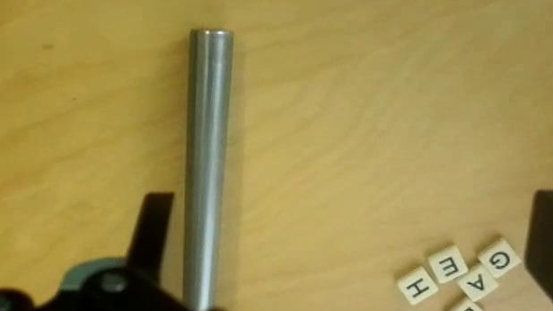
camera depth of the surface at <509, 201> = 390 millimetres
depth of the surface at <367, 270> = 401 millimetres
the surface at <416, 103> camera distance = 362 millimetres
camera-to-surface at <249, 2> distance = 334 millimetres
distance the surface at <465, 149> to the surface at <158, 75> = 174 millimetres
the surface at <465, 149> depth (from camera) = 375 millimetres
